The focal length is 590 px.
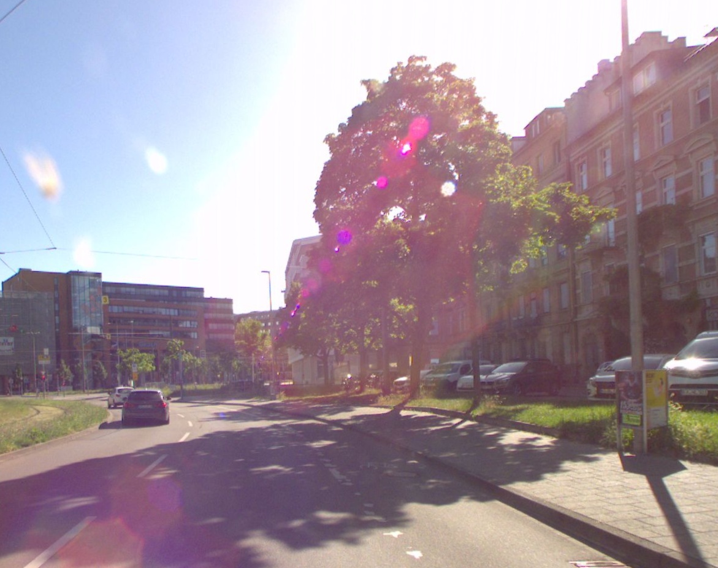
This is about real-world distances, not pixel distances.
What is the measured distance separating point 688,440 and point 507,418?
5941 mm

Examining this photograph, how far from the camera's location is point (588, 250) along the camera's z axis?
44040 millimetres

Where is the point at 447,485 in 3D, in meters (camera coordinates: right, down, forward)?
(1.20, 2.79, 8.39)

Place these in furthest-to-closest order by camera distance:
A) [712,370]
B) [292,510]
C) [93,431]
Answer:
[93,431], [712,370], [292,510]

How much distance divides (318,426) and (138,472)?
34.8 feet

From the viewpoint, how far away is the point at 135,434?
53.8 ft

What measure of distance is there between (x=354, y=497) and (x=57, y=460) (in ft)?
22.0

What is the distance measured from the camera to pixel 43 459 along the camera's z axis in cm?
1066

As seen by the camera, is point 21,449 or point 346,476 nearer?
point 346,476

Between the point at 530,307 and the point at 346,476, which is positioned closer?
the point at 346,476

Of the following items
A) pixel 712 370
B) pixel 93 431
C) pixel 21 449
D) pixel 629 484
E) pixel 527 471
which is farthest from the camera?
pixel 93 431

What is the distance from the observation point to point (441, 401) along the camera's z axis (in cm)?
2236

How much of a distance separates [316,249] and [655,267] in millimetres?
22752

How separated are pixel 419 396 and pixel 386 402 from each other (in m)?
1.43

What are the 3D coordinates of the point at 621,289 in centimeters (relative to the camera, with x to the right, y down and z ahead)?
(1538, 64, 4022)

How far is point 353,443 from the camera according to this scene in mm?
13973

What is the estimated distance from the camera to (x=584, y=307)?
44.0 meters

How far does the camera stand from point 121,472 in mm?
9146

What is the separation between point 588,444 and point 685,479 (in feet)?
10.9

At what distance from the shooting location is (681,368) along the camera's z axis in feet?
48.2

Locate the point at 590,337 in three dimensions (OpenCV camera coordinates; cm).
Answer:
(1517, 391, 4416)

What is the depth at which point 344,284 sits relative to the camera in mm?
22662

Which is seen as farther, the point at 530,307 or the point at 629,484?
the point at 530,307
